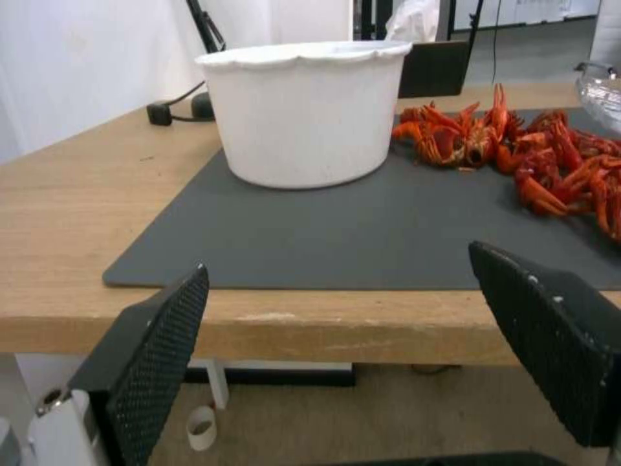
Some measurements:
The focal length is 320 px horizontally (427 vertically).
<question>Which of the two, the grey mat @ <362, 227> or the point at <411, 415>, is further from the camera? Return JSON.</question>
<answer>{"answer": "point at <411, 415>"}</answer>
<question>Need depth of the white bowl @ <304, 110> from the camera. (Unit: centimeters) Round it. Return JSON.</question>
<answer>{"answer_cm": 26}</answer>
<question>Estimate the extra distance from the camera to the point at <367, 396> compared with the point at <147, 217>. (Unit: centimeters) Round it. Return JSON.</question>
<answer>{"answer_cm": 70}</answer>
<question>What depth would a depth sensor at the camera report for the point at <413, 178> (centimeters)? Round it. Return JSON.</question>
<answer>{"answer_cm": 30}</answer>
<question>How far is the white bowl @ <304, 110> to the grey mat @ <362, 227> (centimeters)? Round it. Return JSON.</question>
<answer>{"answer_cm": 9}</answer>
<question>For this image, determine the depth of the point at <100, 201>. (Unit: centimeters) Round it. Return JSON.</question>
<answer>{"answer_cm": 33}</answer>
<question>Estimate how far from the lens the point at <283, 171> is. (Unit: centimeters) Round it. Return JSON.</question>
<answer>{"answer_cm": 29}</answer>
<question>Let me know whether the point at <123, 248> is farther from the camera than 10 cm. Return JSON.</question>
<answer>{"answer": true}</answer>
